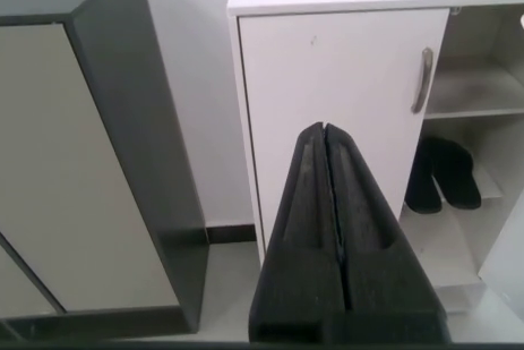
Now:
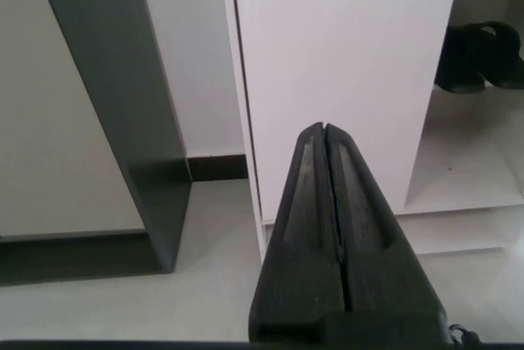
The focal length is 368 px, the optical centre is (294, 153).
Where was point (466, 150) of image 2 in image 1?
[437, 230]
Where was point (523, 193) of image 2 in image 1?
[478, 274]
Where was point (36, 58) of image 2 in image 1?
[112, 207]
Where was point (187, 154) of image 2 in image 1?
[206, 224]
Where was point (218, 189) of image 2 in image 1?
[232, 252]
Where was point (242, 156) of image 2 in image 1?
[252, 221]
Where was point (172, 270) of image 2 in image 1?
[196, 330]
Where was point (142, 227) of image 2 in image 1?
[176, 303]
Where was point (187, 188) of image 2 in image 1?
[205, 251]
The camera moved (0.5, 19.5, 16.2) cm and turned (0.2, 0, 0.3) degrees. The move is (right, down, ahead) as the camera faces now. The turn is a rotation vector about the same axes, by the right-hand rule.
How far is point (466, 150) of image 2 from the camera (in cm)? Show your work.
Match in image 1: (437, 230)
Lens distortion: small
Corrected for the turn = (437, 230) rotated by (-0.2, 0, -0.3) degrees = (438, 231)
Disparity in y = 231 - 150 = 81 px
Pixels from centre = 231 - 153 = 78 px
Depth = (focal length * move down - pixels from centre * move ahead) / disparity = (368 * 19.5 - 78 * 16.2) / 81 = (7176 - 1263.6) / 81 = 5912.4 / 81 = 73.0 cm
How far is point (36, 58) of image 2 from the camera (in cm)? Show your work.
Match in image 1: (112, 207)
Lens distortion: small
Corrected for the turn = (112, 207) rotated by (-0.2, 0, -0.3) degrees = (112, 209)
Disparity in y = 209 - 58 = 151 px
Pixels from centre = 209 - 153 = 56 px
Depth = (focal length * move down - pixels from centre * move ahead) / disparity = (368 * 19.5 - 56 * 16.2) / 151 = (7176 - 907.2) / 151 = 6268.8 / 151 = 41.5 cm
